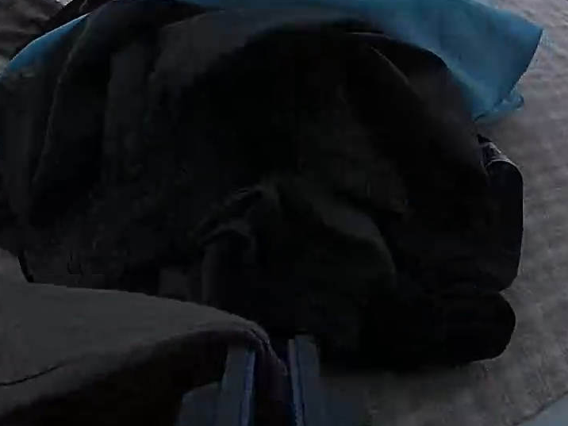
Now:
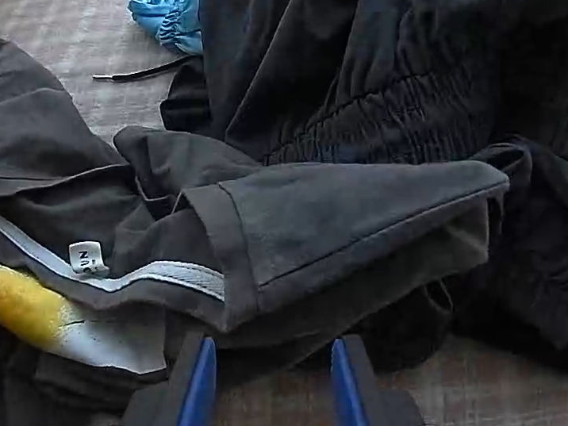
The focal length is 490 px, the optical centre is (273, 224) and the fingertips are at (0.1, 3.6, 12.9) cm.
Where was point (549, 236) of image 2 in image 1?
[311, 255]
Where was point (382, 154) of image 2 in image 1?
[144, 222]
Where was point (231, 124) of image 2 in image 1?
[28, 220]
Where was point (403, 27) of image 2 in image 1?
[145, 109]
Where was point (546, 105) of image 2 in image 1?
[294, 138]
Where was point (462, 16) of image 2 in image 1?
[194, 87]
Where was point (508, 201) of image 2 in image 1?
[259, 235]
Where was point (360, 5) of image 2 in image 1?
[110, 96]
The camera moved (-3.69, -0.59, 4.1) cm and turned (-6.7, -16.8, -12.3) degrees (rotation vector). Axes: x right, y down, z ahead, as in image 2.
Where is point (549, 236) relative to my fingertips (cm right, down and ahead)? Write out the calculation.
In image 1: (311, 255)
Lens distortion: too large to triangulate
Depth by eye ≈ 21.4 cm
Right of the camera ≈ 13.6 cm
Down from the camera ≈ 0.6 cm
Offset = (right, down, depth) - fingertips = (13.6, 0.6, 21.4) - (0.1, 3.6, 12.9) = (13.5, -3.0, 8.5) cm
Between the fingers? no
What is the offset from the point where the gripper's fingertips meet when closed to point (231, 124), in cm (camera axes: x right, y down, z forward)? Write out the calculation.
In image 1: (28, 220)
Lens distortion: too large to triangulate
Depth by eye ≈ 27.3 cm
Right of the camera = (x - centre x) × depth / focal length = (231 - 273) × 27.3 / 490 = -2.3 cm
Down from the camera = (y - centre y) × depth / focal length = (124 - 224) × 27.3 / 490 = -5.6 cm
Offset = (right, down, depth) - fingertips = (-2.3, -5.6, 27.3) - (0.1, 3.6, 12.9) = (-2.4, -9.2, 14.4) cm
Between the fingers? no
